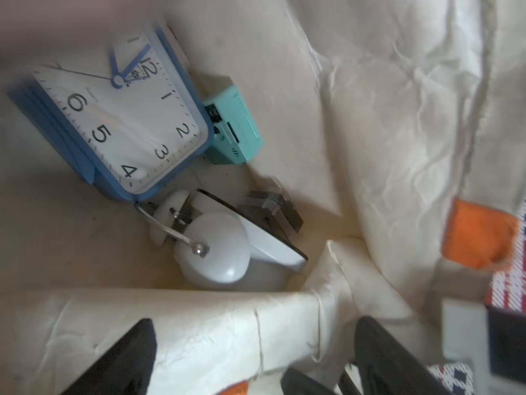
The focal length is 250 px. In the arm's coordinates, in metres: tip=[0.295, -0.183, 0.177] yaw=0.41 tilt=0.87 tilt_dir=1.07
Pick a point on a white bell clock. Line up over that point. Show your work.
White bell clock: pixel (218, 255)
Going straight down, the gripper lands at: (183, 289)
Offset right in the image ≈ 0.024 m
Offset up in the image ≈ 0.015 m
Image right, in the arm's axes = (cos(yaw), sin(yaw)) = (cos(0.41), sin(0.41)) = (0.917, 0.399)
Image up, in the arm's axes = (-sin(yaw), cos(yaw)) = (-0.399, 0.917)
Move = offset right × image right + offset up × image up = 0.024 × (0.917, 0.399) + 0.015 × (-0.399, 0.917) = (0.016, 0.023) m
Target = tip + move = (0.295, -0.183) + (0.016, 0.023) = (0.311, -0.160) m
Length of the move = √(0.016² + 0.023²) = 0.028 m
Lined up before moving (within 0.02 m)? 0.028 ≥ 0.02, so no
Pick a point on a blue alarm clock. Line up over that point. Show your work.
Blue alarm clock: pixel (126, 125)
Going straight down, the gripper lands at: (183, 289)
Offset right in the image ≈ -0.009 m
Offset up in the image ≈ 0.099 m
Image right, in the arm's axes = (cos(yaw), sin(yaw)) = (cos(0.41), sin(0.41)) = (0.917, 0.399)
Image up, in the arm's axes = (-sin(yaw), cos(yaw)) = (-0.399, 0.917)
Move = offset right × image right + offset up × image up = -0.009 × (0.917, 0.399) + 0.099 × (-0.399, 0.917) = (-0.048, 0.087) m
Target = tip + move = (0.295, -0.183) + (-0.048, 0.087) = (0.247, -0.096) m
Length of the move = √((-0.048)² + 0.087²) = 0.099 m
Lined up before moving (within 0.02 m)? 0.099 ≥ 0.02, so no
